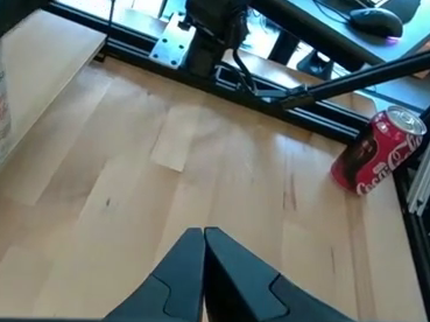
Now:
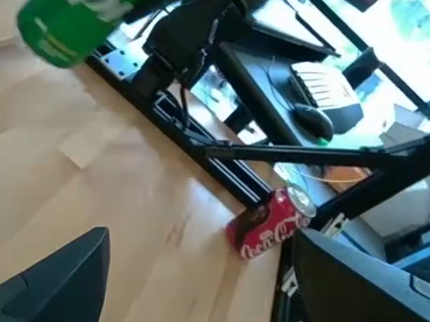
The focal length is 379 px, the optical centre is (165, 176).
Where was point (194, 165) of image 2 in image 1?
[275, 121]
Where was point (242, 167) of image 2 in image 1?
[326, 105]
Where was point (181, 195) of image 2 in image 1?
[275, 157]
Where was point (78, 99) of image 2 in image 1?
[148, 106]
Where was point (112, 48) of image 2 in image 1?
[154, 40]
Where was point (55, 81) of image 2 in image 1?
[120, 97]
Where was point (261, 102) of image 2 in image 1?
[315, 28]
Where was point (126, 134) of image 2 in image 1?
[203, 120]
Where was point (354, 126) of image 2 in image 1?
[419, 5]
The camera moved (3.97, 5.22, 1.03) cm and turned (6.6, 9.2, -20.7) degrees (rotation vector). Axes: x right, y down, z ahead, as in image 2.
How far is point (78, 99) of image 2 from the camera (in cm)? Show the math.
In image 1: (148, 106)
Lens distortion: small
With the camera's turn undone = (148, 106) rotated by (-6.6, -9.2, 20.7) degrees = (106, 136)
Disparity in y = 136 - 99 = 37 px
Pixels from centre = 136 - 176 = -40 px
Depth = (focal length · move down - pixels from centre · move ahead) / disparity = (379 · 5.22 - (-40) · 1.03) / 37 = (1978.38 - (-41.2)) / 37 = 2019.58 / 37 = 54.6 cm
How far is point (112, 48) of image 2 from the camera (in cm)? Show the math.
In image 1: (154, 40)
Lens distortion: small
With the camera's turn undone = (154, 40) rotated by (-6.6, -9.2, 20.7) degrees = (135, 80)
Disparity in y = 80 - 48 = 32 px
Pixels from centre = 80 - 176 = -96 px
Depth = (focal length · move down - pixels from centre · move ahead) / disparity = (379 · 5.22 - (-96) · 1.03) / 32 = (1978.38 - (-98.88)) / 32 = 2077.26 / 32 = 64.9 cm
